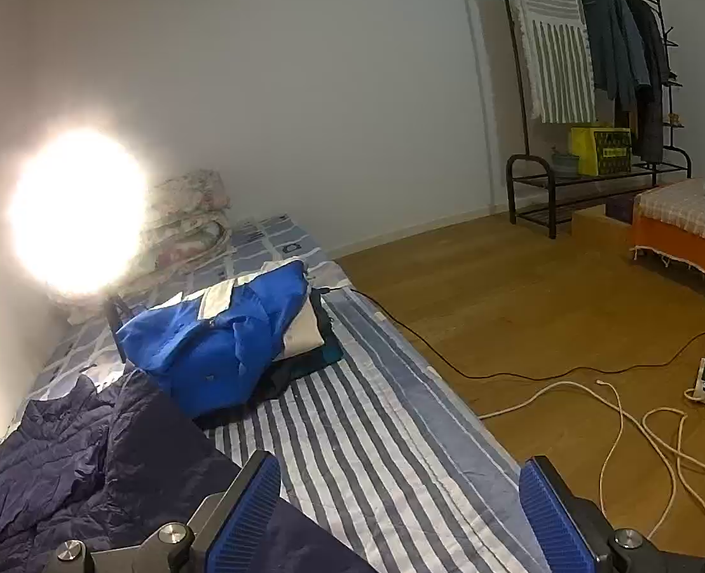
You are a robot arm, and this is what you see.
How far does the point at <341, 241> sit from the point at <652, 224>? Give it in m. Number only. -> 1.494
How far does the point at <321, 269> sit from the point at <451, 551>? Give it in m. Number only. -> 0.767
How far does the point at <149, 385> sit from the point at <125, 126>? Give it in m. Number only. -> 1.601
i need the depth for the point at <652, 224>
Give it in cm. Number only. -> 122.0
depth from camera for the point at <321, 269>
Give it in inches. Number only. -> 38.1
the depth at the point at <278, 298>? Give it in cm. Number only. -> 53.2
